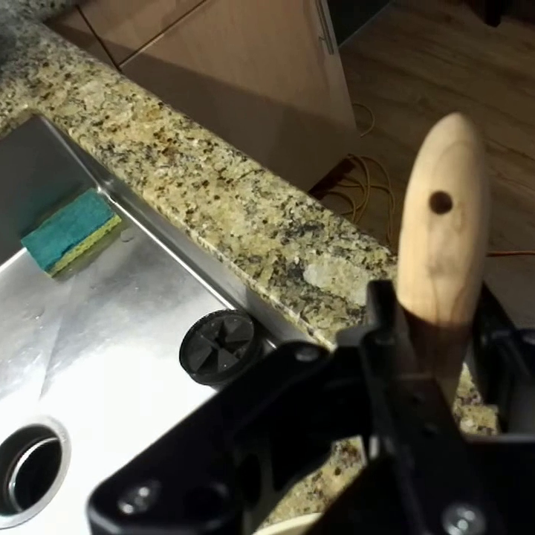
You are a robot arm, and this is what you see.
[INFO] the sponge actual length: 4.5 inches
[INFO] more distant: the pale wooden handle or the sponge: the sponge
